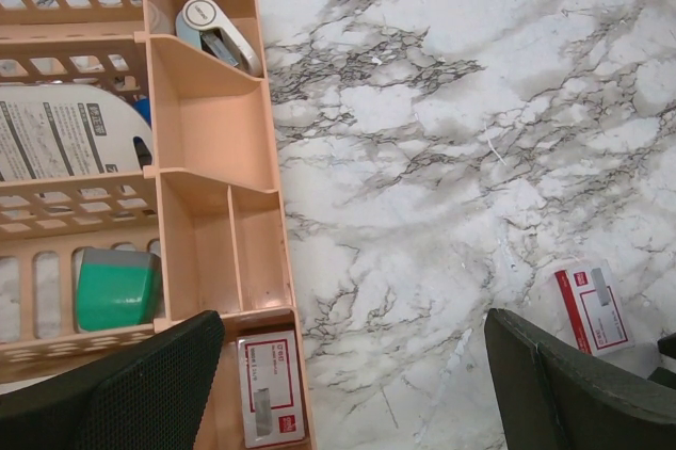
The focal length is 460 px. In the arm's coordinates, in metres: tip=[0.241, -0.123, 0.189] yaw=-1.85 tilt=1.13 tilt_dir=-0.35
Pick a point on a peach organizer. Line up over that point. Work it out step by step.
Peach organizer: at (203, 202)
Where the gripper would land: (324, 353)
Gap right in the picture ≈ -0.080 m
Gap up in the picture ≈ 0.089 m
Picture right, in the arm's axes = (cos(yaw), sin(yaw)) = (cos(-1.85), sin(-1.85)) = (-0.276, -0.961)
Picture up, in the arm's axes = (-sin(yaw), cos(yaw)) = (0.961, -0.276)
Move = gap right * picture right + gap up * picture up = -0.080 * (-0.276, -0.961) + 0.089 * (0.961, -0.276) = (0.108, 0.052) m
Goal = tip + move = (0.241, -0.123) + (0.108, 0.052) = (0.349, -0.071) m
Distance to move = sqrt(0.108^2 + 0.052^2) = 0.120 m
Lined up to begin with (within 0.02 m)? 0.120 >= 0.02, so no
